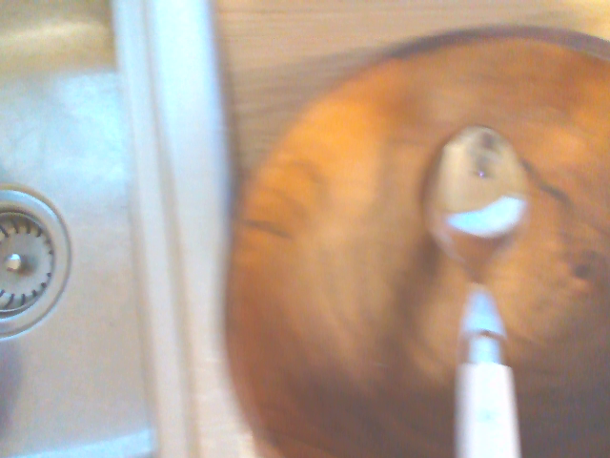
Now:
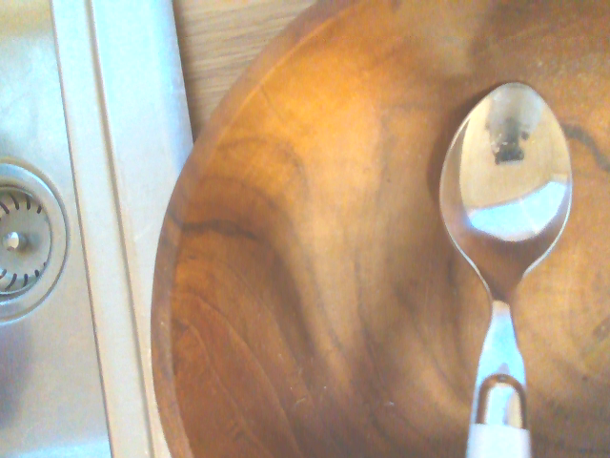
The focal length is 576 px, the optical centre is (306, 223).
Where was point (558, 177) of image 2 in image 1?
[512, 192]
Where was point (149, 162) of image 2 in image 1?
[199, 182]
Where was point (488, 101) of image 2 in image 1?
[462, 139]
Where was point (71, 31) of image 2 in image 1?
[137, 80]
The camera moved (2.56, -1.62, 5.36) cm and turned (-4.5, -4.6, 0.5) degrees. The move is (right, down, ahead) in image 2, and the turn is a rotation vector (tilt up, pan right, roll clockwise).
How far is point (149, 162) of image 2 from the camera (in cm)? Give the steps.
In image 1: (199, 182)
Lens distortion: small
Corrected for the turn = (199, 182) rotated by (4.5, 4.6, -0.5) degrees = (245, 138)
Shift in x = 245 - 149 = 96 px
Pixels from centre = 245 - 306 = -61 px
Depth = (focal length * move right - pixels from centre * move ahead) / shift = (576 * 2.56 - (-61) * 5.36) / 96 = (1474.56 - (-326.96)) / 96 = 1801.52 / 96 = 18.8 cm
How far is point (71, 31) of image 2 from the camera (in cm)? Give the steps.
In image 1: (137, 80)
Lens distortion: small
Corrected for the turn = (137, 80) rotated by (4.5, 4.6, -0.5) degrees = (182, 36)
Shift in x = 182 - 71 = 111 px
Pixels from centre = 182 - 306 = -124 px
Depth = (focal length * move right - pixels from centre * move ahead) / shift = (576 * 2.56 - (-124) * 5.36) / 111 = (1474.56 - (-664.64)) / 111 = 2139.2 / 111 = 19.3 cm
